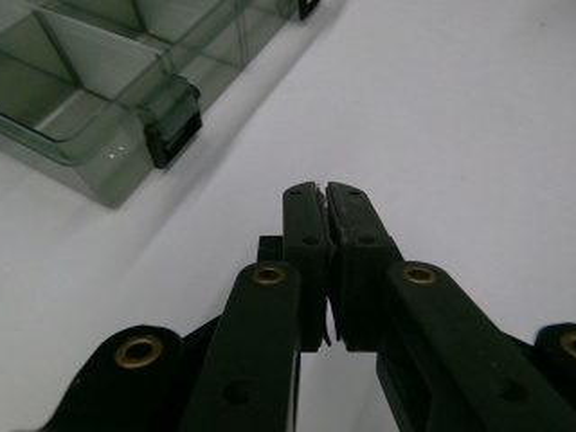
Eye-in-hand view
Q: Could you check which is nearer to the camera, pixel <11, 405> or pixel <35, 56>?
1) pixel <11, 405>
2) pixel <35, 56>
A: 1
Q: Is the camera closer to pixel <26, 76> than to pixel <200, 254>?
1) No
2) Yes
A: 1
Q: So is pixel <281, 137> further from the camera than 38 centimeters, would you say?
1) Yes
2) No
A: 2
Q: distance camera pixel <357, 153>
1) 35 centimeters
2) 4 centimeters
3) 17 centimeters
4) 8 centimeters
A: 3
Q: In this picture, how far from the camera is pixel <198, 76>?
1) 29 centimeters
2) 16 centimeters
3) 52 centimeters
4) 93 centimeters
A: 2
